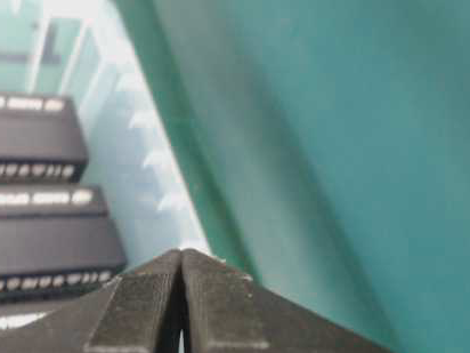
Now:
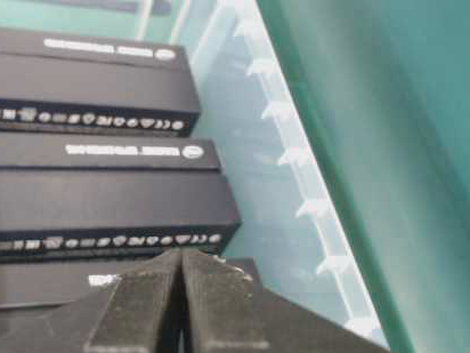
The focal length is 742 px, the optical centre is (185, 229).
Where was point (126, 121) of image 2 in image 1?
[17, 170]
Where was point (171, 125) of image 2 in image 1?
[61, 171]
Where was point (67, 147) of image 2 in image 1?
out of view
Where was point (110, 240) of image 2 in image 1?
[4, 284]
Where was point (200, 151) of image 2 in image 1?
[88, 196]
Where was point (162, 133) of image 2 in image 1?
[53, 179]
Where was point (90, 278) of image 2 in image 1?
out of view
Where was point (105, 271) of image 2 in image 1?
[0, 314]
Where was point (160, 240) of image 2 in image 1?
[52, 282]
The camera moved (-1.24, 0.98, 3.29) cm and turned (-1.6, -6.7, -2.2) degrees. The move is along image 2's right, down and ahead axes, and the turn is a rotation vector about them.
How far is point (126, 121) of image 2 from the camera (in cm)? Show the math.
Match in image 1: (17, 170)
Lens distortion: small
With the camera's turn undone = (17, 170) rotated by (1.6, 6.7, 2.2) degrees = (109, 146)
Parallax in y = 146 - 121 = 25 px
Pixels from centre = 146 - 229 = -83 px
Depth = (focal length · move down - pixels from centre · move ahead) / parallax = (742 · 0.98 - (-83) · 3.29) / 25 = (727.16 - (-273.07)) / 25 = 1000.23 / 25 = 40.0 cm
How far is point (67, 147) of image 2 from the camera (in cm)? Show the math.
Match in image 1: out of view, so can't triangulate
Depth ≈ 36.6 cm
